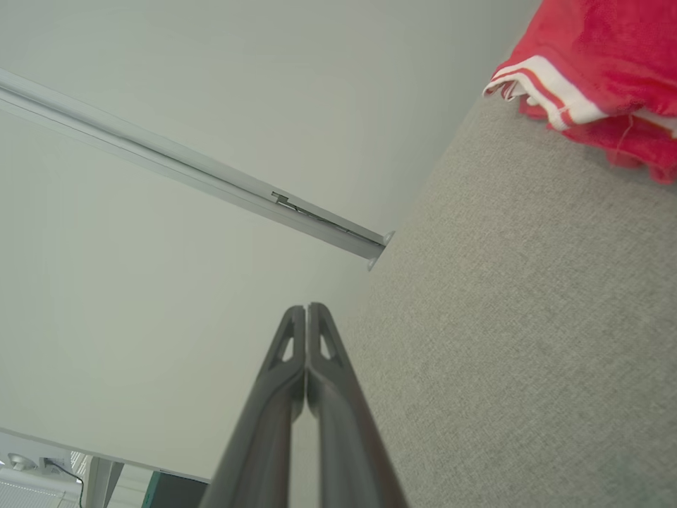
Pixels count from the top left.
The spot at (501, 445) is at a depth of 0.185m.
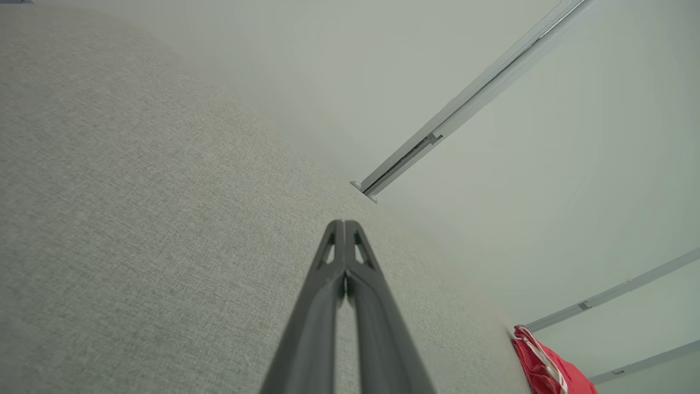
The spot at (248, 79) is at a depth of 0.666m.
